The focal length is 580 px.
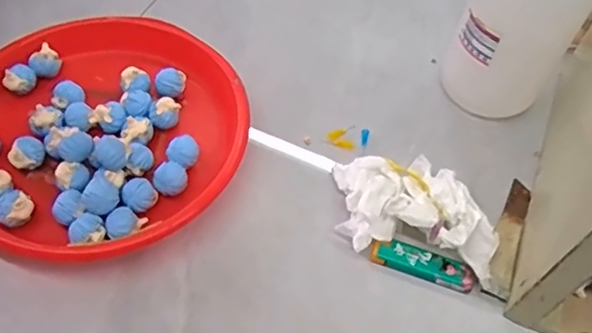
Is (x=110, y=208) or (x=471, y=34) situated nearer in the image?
(x=110, y=208)

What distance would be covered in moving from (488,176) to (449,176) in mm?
48

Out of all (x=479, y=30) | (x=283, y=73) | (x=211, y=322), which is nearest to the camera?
(x=211, y=322)

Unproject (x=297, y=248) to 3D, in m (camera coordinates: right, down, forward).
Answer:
(0.001, 0.064, 0.469)

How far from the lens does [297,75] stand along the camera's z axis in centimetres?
57.7

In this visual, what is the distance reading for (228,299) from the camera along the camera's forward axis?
0.443 metres

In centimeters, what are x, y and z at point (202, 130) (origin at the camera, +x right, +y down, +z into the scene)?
(-8.6, -3.3, 53.1)

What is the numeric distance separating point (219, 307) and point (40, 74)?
0.909 ft

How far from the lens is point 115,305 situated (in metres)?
0.435

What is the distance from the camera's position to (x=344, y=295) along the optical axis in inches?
17.81

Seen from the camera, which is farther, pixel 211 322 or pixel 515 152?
pixel 515 152

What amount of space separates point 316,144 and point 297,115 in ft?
0.116

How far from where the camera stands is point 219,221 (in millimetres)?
480

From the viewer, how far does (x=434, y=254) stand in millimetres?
471

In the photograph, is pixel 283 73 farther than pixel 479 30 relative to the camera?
Yes

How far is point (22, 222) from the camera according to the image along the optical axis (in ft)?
1.481

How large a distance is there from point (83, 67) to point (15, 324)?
243 mm

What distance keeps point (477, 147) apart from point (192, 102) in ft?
0.874

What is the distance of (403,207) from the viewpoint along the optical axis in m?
0.468

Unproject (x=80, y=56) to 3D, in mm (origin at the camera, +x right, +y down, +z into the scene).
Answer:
(-205, -104, 540)

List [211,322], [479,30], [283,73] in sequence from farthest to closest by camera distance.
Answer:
[283,73], [479,30], [211,322]

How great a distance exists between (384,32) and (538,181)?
8.63 inches

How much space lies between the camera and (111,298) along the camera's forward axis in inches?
17.21
